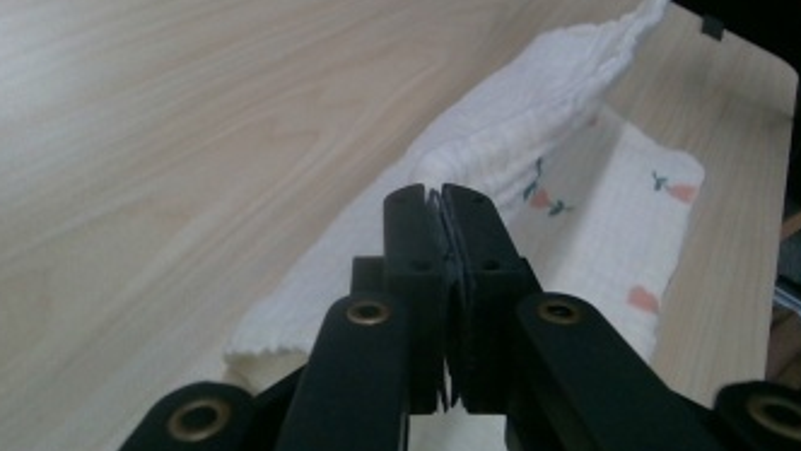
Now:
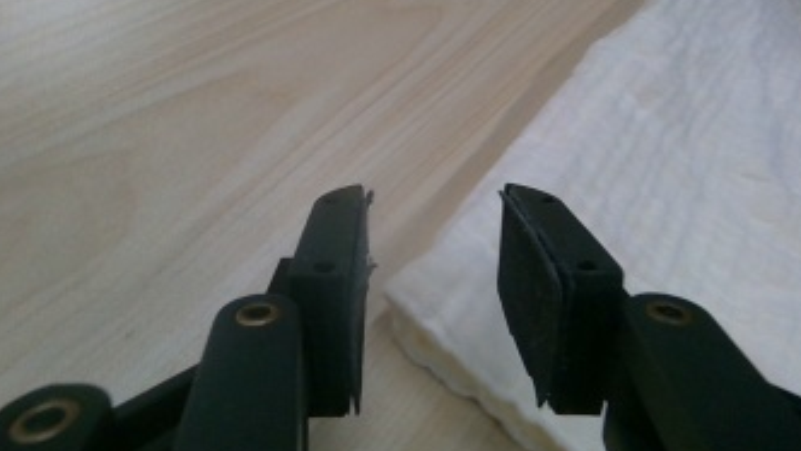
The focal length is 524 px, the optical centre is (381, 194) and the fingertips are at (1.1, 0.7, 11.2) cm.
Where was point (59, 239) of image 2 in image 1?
out of view
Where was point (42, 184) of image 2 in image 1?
out of view
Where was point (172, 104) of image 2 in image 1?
[87, 228]
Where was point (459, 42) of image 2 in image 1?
[330, 159]
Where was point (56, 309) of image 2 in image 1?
out of view
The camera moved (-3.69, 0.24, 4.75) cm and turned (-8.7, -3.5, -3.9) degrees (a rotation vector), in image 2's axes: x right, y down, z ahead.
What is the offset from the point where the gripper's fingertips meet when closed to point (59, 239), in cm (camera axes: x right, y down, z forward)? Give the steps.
Same point in image 1: out of view, so can't triangulate
Depth by eye ≈ 12.9 cm
Right of the camera = (x − centre x) × depth ÷ focal length = (59 − 381) × 12.9 ÷ 524 = -7.9 cm
Down from the camera = (y − centre y) × depth ÷ focal length = (239 − 194) × 12.9 ÷ 524 = 1.1 cm
From the fingertips = (right, down, depth) − fingertips = (-7.9, 1.1, 12.9) − (1.1, 0.7, 11.2) = (-9.0, 0.4, 1.7) cm
Is that point where the fingertips would close? no
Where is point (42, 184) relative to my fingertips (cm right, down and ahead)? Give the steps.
Same point in image 1: out of view, so can't triangulate
Depth by eye ≈ 13.5 cm
Right of the camera = (x − centre x) × depth ÷ focal length = (42 − 381) × 13.5 ÷ 524 = -8.7 cm
Down from the camera = (y − centre y) × depth ÷ focal length = (184 − 194) × 13.5 ÷ 524 = -0.3 cm
From the fingertips = (right, down, depth) − fingertips = (-8.7, -0.3, 13.5) − (1.1, 0.7, 11.2) = (-9.8, -1.0, 2.3) cm
Is that point where the fingertips would close? no
